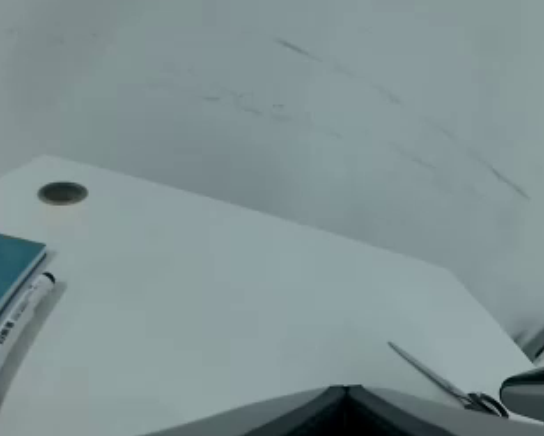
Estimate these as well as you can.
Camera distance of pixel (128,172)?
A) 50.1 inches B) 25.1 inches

B)

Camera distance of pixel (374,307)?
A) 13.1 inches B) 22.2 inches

A)

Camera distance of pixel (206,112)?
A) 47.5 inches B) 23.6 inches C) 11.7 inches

B)

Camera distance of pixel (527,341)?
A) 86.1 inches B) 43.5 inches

B)

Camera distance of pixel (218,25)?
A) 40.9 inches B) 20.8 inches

B)

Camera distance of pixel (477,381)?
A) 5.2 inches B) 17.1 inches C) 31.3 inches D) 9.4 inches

D)

